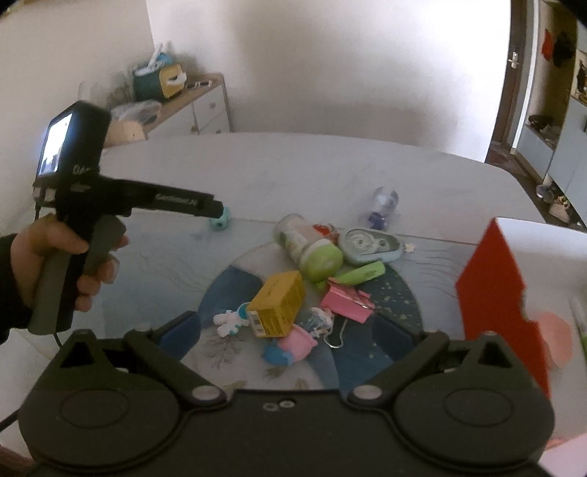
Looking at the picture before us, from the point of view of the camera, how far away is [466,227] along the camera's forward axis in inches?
13.14

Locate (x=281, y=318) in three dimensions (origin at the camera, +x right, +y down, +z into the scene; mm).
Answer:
(-6, 53, 215)

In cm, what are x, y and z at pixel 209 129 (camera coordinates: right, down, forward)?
(-31.8, -48.6, 98.1)

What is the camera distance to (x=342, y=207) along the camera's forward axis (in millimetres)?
375

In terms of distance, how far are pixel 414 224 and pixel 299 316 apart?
8.13 inches

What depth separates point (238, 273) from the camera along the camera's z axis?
31.1 cm

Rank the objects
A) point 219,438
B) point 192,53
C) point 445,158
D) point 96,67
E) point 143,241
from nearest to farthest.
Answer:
point 219,438 < point 143,241 < point 445,158 < point 96,67 < point 192,53

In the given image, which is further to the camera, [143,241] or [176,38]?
[176,38]

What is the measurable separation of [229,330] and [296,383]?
8.1cm

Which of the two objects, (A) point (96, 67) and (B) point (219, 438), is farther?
(A) point (96, 67)

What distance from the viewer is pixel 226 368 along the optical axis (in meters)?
0.234

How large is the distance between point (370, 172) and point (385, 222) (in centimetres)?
12.9

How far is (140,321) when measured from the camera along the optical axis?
0.892 feet

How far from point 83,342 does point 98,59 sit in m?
1.087

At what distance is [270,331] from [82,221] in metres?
0.179

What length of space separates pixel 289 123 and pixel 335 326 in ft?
3.526

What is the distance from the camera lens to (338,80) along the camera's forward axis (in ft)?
3.073

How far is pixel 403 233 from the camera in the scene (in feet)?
1.099

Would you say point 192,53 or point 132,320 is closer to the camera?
point 132,320

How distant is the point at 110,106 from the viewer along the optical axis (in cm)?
69.9

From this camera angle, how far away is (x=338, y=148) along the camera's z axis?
0.491 meters

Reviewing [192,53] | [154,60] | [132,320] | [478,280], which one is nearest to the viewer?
[478,280]

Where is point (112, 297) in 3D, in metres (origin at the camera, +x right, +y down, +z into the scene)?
(-0.229, 0.058, 0.296)
